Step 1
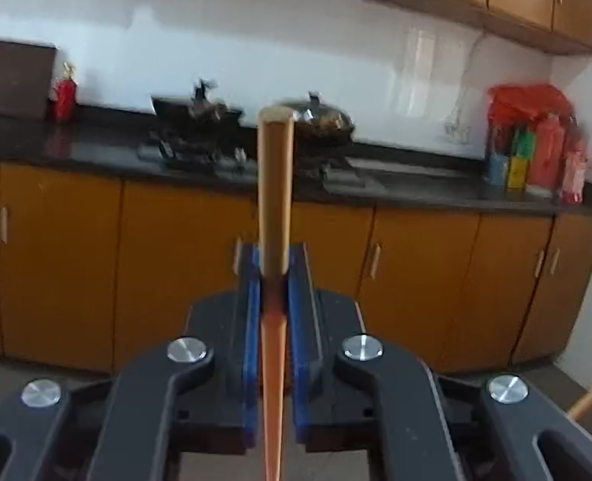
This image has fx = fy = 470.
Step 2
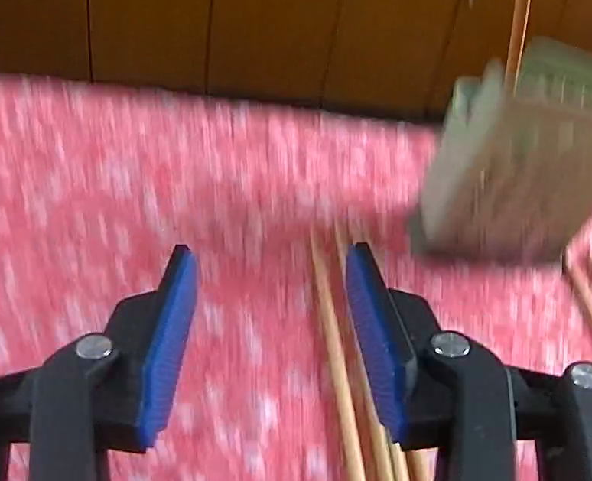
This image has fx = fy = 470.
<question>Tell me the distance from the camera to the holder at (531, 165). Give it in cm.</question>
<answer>The depth is 25 cm.</answer>
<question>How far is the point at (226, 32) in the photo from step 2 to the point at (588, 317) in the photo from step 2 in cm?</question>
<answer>Just about 126 cm.</answer>
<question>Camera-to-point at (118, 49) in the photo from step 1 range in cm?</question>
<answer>Its depth is about 158 cm.</answer>
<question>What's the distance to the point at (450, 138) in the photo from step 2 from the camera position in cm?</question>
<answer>It's 27 cm away.</answer>
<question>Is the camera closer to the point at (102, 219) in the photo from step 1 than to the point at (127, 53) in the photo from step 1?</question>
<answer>yep</answer>
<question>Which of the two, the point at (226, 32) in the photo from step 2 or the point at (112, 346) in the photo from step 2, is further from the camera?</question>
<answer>I think the point at (226, 32) in the photo from step 2.</answer>
